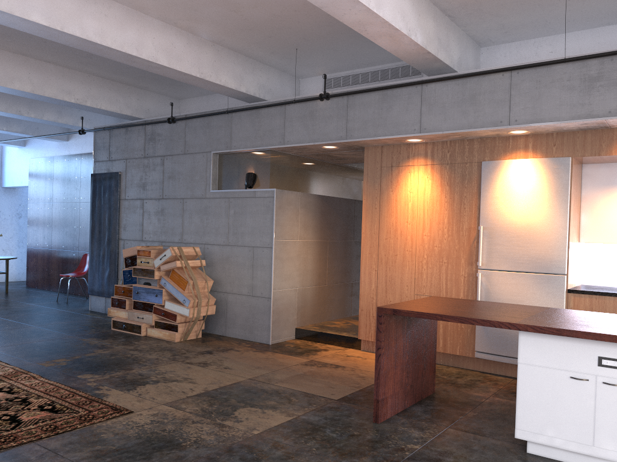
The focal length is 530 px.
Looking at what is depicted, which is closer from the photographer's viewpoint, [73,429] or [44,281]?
[73,429]

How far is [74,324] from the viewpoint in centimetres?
835

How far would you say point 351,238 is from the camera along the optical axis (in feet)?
29.4

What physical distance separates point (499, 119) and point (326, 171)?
3.57 metres

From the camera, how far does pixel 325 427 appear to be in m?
4.27

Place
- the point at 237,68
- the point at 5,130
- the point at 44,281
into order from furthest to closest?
the point at 44,281 > the point at 5,130 > the point at 237,68

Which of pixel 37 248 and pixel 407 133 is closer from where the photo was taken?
pixel 407 133

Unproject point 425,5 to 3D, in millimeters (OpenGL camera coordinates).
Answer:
(944, 2399, -5379)

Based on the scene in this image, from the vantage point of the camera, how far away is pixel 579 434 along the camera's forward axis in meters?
3.64

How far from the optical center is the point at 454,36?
6.03 metres

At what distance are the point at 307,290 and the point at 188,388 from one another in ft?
10.0

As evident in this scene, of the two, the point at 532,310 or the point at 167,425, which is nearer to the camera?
the point at 167,425

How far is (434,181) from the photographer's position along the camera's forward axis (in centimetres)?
651

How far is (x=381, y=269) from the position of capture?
691 centimetres

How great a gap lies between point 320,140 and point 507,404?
384cm

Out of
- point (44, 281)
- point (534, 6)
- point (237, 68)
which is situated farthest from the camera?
point (44, 281)

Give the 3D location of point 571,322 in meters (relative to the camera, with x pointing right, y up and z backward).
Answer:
(1.76, -0.58, -3.90)

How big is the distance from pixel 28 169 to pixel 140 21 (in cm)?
899

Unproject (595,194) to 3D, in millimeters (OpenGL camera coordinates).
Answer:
(2969, 547, -5993)

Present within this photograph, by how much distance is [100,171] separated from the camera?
31.6 ft

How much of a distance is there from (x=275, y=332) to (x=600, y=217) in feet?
14.2

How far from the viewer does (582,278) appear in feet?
20.6

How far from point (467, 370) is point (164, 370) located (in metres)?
3.45
